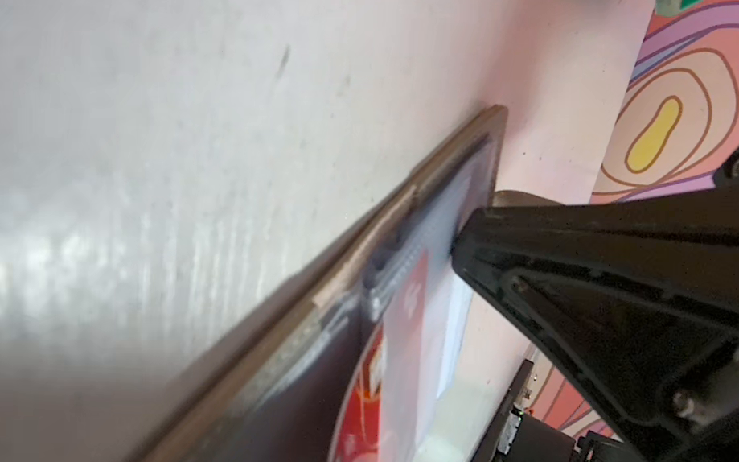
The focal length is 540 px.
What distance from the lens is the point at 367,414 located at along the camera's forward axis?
124 millimetres

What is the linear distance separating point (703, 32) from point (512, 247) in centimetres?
66.1

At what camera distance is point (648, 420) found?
15.3cm

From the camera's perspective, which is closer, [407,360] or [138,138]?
[138,138]

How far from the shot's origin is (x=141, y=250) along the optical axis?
5.9cm

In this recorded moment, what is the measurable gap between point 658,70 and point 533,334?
0.642 metres

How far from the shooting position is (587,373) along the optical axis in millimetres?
156

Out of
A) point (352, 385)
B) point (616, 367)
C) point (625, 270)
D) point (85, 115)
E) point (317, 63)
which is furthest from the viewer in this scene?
point (616, 367)

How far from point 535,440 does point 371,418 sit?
425 mm

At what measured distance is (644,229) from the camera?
0.140 metres

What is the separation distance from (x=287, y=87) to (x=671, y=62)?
0.733 metres

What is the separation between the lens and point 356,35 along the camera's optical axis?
7.8 cm

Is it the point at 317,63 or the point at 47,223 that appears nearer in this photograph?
the point at 47,223

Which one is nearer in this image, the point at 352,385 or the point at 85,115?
the point at 85,115

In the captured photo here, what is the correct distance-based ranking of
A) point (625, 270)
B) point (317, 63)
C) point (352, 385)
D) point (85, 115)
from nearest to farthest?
point (85, 115), point (317, 63), point (352, 385), point (625, 270)

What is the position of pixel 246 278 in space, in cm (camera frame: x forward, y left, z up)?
(8.0, 1.9, -0.6)

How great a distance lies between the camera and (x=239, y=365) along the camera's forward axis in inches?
3.38

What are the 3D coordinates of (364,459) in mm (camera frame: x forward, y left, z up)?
(124, 2, -48)

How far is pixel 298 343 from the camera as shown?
0.092m

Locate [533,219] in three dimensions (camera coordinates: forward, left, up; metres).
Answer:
(0.145, -0.042, 0.003)

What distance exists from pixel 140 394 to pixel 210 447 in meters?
0.015

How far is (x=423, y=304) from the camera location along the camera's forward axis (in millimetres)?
148
